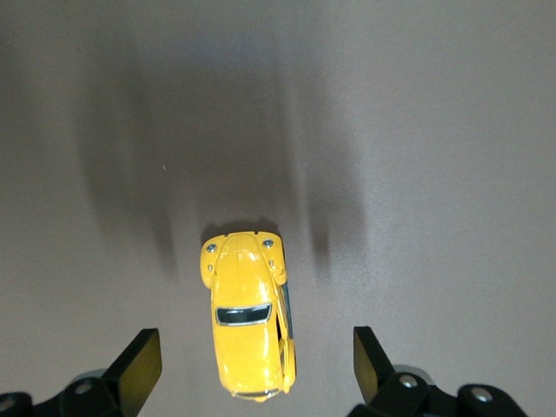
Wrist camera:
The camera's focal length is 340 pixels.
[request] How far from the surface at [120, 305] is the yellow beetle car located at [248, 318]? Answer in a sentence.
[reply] From the yellow beetle car located at [248, 318] to the surface at [120, 305] it is 9.9 centimeters.
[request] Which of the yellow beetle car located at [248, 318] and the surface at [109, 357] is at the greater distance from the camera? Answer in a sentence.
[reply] In terms of distance to the camera, between the yellow beetle car located at [248, 318] and the surface at [109, 357] the larger belongs to the surface at [109, 357].
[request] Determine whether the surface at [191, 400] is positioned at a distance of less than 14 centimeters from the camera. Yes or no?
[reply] No.
